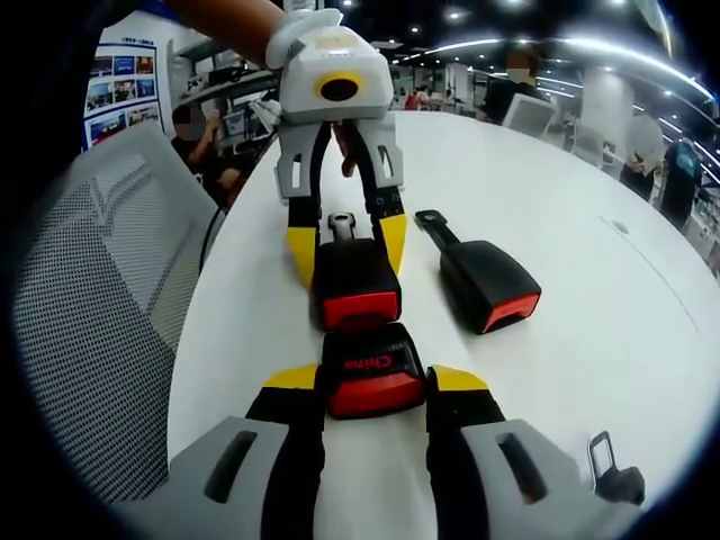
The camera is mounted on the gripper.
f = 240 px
Measured in 3D, the distance from the point at x=217, y=264 to the point at x=375, y=294 is 188 mm.
Measured in 3D, the distance from the point at x=254, y=257 to the point at x=507, y=314 is 233 mm.
Measured in 3D, the distance from the point at x=466, y=90 to the point at x=262, y=243 is 6122 mm.
For the point at x=507, y=314 versus the point at x=466, y=90, the deeper object is the point at x=466, y=90.
